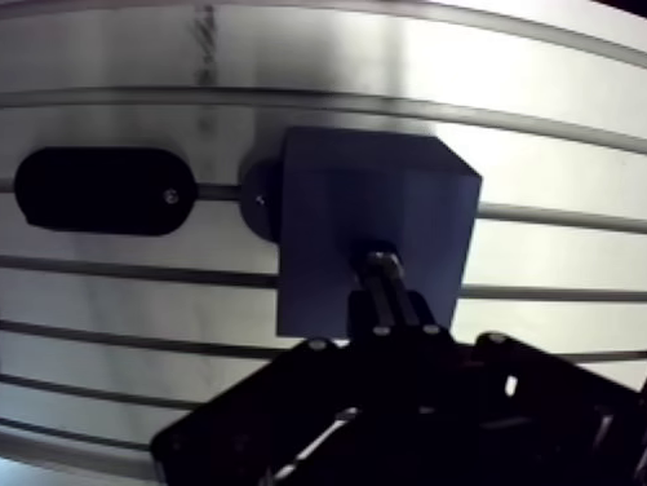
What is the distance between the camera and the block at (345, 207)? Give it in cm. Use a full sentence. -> The depth of the block at (345, 207) is 18.2 cm.
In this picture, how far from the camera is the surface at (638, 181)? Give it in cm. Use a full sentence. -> In camera coordinates, the surface at (638, 181) has a depth of 25.4 cm.
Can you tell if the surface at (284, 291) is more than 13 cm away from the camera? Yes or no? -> Yes
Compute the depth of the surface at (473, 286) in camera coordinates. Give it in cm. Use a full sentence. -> As far as I can tell, the surface at (473, 286) is 28.0 cm from the camera.
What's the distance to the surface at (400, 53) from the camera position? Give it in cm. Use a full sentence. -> The surface at (400, 53) appears at a camera distance of 22.4 cm.
